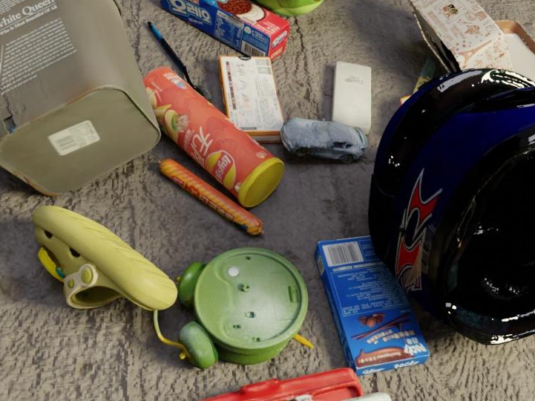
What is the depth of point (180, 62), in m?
0.98
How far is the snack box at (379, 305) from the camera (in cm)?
75.7
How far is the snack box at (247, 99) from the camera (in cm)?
94.7
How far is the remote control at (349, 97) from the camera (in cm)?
99.0
